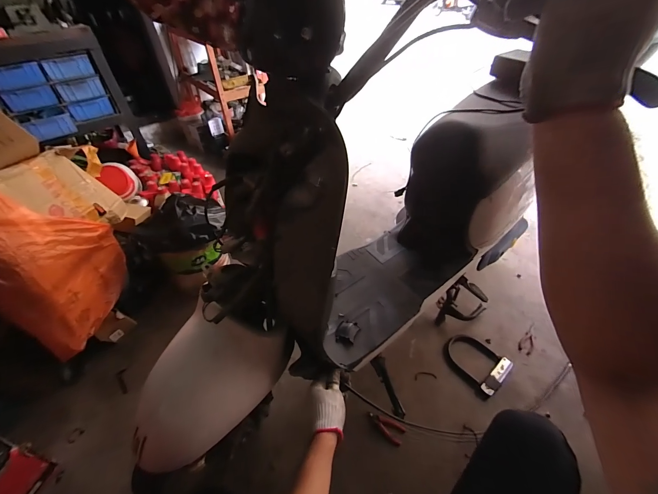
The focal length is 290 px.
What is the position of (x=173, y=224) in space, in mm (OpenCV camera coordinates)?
(-575, -85, 1055)

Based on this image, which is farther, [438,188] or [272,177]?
[438,188]

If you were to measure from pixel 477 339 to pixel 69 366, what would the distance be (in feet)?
5.010

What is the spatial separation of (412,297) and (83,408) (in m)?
1.135

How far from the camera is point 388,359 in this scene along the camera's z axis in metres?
1.080

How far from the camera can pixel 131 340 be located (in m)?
1.167

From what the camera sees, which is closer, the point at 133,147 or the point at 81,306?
the point at 81,306

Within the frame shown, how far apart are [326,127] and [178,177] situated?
163.1cm

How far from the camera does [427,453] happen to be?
2.724ft

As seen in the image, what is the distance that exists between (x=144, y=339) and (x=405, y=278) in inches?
42.30

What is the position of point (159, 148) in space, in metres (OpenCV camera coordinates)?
(-1.171, -0.680, 1.972)

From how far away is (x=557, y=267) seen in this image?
9.86 inches

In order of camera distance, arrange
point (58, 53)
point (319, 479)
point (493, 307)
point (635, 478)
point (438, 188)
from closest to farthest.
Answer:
point (635, 478)
point (319, 479)
point (438, 188)
point (493, 307)
point (58, 53)

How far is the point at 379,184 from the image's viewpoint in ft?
6.731

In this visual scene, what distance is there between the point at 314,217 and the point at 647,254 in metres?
0.304

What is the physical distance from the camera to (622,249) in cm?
22.0

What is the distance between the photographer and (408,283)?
86.7 centimetres

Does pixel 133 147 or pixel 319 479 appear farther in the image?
pixel 133 147

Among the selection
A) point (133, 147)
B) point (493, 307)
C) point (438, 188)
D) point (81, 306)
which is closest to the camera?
point (438, 188)

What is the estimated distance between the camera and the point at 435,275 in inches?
33.37

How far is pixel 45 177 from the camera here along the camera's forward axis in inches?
33.51

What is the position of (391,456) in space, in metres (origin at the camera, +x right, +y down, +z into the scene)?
(0.186, 0.621, 0.848)

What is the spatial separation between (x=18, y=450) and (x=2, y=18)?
5.659 ft
